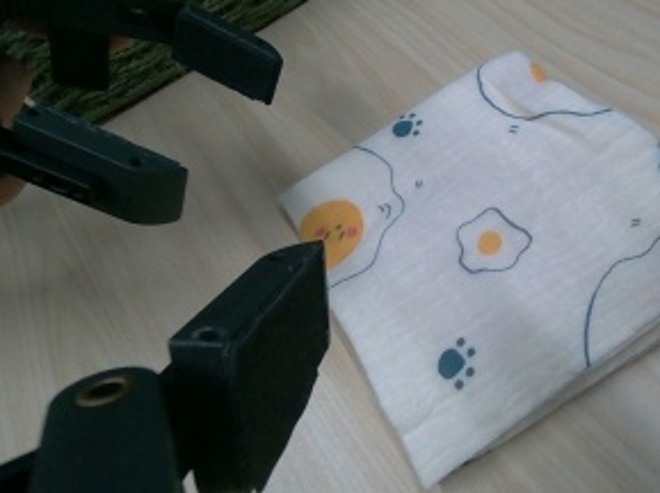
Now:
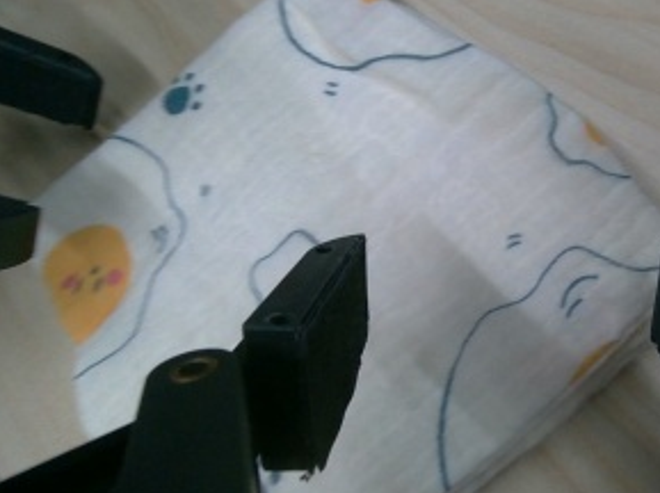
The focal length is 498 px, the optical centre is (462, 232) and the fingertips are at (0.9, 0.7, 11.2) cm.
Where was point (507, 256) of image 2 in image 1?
[631, 231]
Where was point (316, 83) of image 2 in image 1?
[503, 125]
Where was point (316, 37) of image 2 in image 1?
[503, 99]
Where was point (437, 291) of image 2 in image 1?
[585, 248]
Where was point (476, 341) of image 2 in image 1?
[610, 277]
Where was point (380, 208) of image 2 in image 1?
[546, 199]
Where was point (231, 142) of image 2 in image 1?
[441, 156]
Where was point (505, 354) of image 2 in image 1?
[630, 286]
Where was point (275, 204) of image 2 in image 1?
[475, 192]
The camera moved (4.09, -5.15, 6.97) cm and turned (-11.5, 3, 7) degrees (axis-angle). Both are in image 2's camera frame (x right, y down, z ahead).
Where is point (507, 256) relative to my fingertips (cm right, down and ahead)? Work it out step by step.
Same point in image 1: (631, 231)
Lens distortion: small
Without the rotation = (631, 231) rotated by (11.5, -3, -7) degrees = (599, 111)
Parallax in y = 111 - 256 = -145 px
Pixels from centre = 111 - 232 = -121 px
Depth = (focal length * move down - pixels from centre * move ahead) / parallax = (498 * (-5.15) - (-121) * 6.97) / (-145) = (-2564.7 - (-843.37)) / (-145) = -1721.33 / (-145) = 11.9 cm
Right of the camera = (x - centre x) * depth / focal length = (507 - 462) * 11.9 / 498 = 1.1 cm
Down from the camera = (y - centre y) * depth / focal length = (256 - 232) * 11.9 / 498 = 0.6 cm
Offset = (right, down, depth) - fingertips = (1.1, 0.6, 11.9) - (0.9, 0.7, 11.2) = (0.2, -0.1, 0.7) cm
Between the fingers? maybe
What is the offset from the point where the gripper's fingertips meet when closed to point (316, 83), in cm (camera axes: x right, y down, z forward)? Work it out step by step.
Same point in image 1: (503, 125)
Lens distortion: small
Without the rotation = (503, 125) rotated by (11.5, -3, -7) degrees = (458, 12)
Parallax in x = 458 - 316 = 142 px
Pixels from centre = 458 - 462 = -4 px
Depth = (focal length * move right - pixels from centre * move ahead) / parallax = (498 * 4.09 - (-4) * 6.97) / 142 = (2036.82 - (-27.88)) / 142 = 2064.7 / 142 = 14.5 cm
Right of the camera = (x - centre x) * depth / focal length = (316 - 462) * 14.5 / 498 = -4.3 cm
Down from the camera = (y - centre y) * depth / focal length = (83 - 232) * 14.5 / 498 = -4.3 cm
Offset = (right, down, depth) - fingertips = (-4.3, -4.3, 14.5) - (0.9, 0.7, 11.2) = (-5.2, -5.0, 3.3) cm
Between the fingers? no
